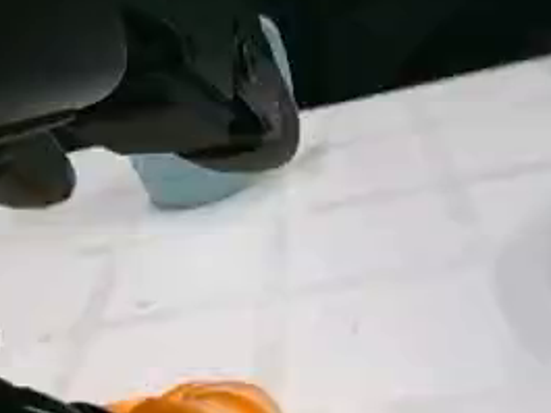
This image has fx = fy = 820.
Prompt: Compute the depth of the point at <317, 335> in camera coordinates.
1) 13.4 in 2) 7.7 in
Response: 1) 13.4 in

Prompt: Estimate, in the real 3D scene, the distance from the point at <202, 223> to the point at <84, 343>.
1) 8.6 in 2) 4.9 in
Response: 2) 4.9 in

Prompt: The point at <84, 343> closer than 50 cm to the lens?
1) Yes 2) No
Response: 1) Yes

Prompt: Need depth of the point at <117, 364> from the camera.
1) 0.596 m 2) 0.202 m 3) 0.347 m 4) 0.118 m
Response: 3) 0.347 m

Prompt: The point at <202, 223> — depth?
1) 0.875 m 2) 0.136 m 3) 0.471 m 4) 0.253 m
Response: 3) 0.471 m

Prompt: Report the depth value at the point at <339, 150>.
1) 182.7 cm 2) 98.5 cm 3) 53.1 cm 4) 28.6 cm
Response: 3) 53.1 cm

